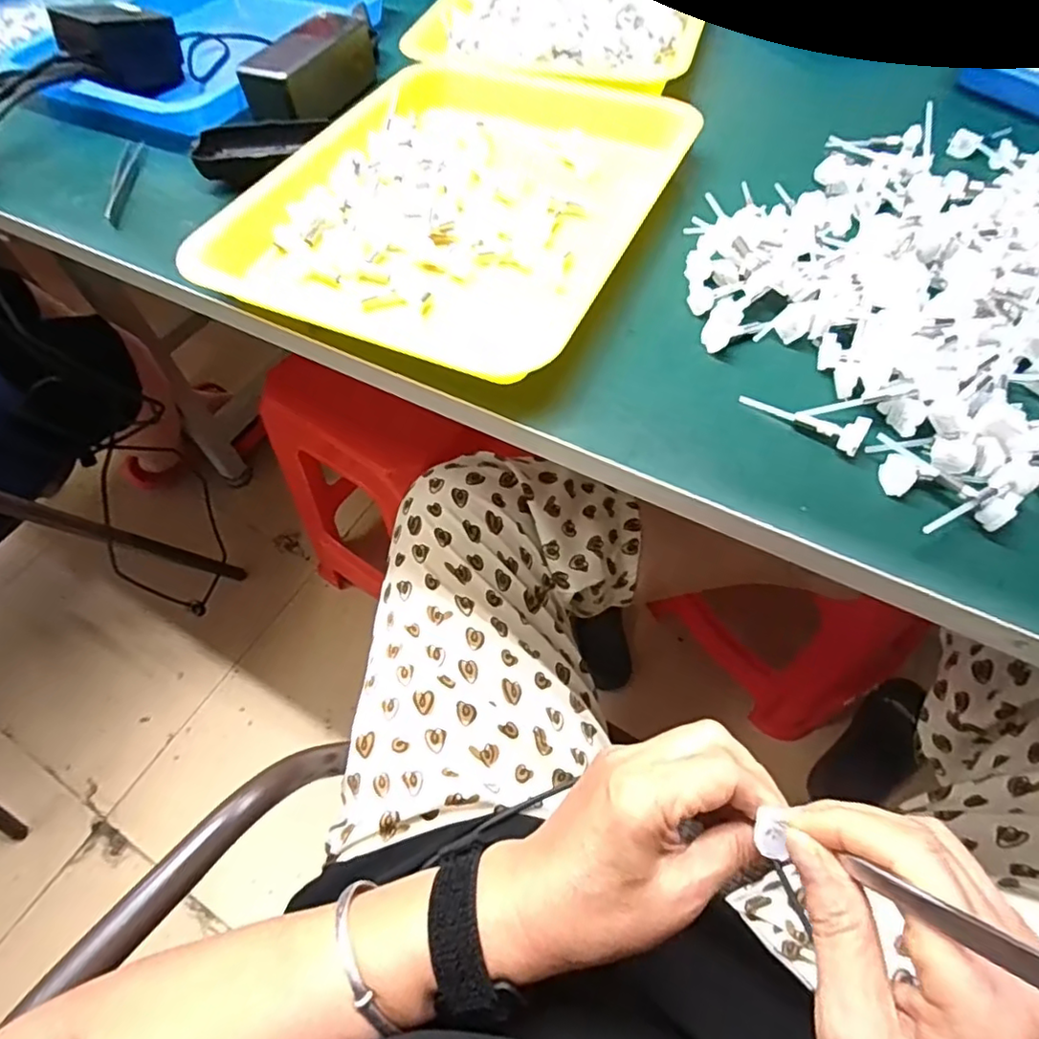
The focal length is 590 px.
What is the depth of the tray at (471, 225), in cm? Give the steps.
Edges: (178, 268), (701, 116)
Physical size: about 39.6 cm
Apparent size = sqrt((701 - 178)^2 + (268 - 116)^2) = 545 px
Distance = focal length * physical size / apparent size = 590 * 39.6 / 545 = 42.9 cm
